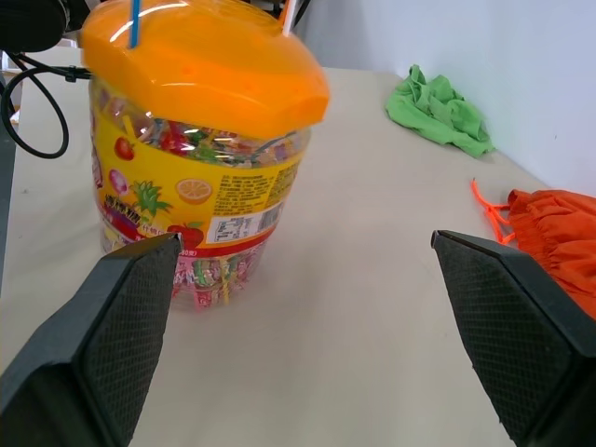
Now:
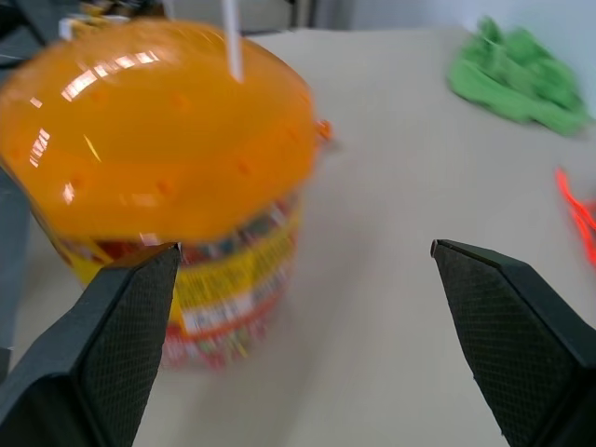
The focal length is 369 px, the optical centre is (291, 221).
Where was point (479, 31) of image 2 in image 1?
[409, 75]
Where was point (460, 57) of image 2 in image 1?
[395, 93]
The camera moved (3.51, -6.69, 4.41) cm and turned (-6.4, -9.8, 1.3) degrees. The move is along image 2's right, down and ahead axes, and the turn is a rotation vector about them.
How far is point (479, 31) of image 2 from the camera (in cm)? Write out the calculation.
Match in image 1: (409, 75)
Lens distortion: small
With the camera's turn undone = (409, 75) rotated by (6.4, 9.8, -1.3) degrees = (488, 7)
Disparity in y = 7 - 31 = -24 px
Pixels from centre = 7 - 221 = -214 px
Depth = (focal length * move down - pixels from centre * move ahead) / disparity = (369 * (-6.69) - (-214) * 4.41) / (-24) = (-2468.61 - (-943.74)) / (-24) = -1524.87 / (-24) = 63.5 cm
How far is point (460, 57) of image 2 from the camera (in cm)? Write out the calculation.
Match in image 1: (395, 93)
Lens distortion: small
With the camera's turn undone = (395, 93) rotated by (6.4, 9.8, -1.3) degrees = (471, 30)
Disparity in y = 30 - 57 = -27 px
Pixels from centre = 30 - 221 = -191 px
Depth = (focal length * move down - pixels from centre * move ahead) / disparity = (369 * (-6.69) - (-191) * 4.41) / (-27) = (-2468.61 - (-842.31)) / (-27) = -1626.3 / (-27) = 60.2 cm
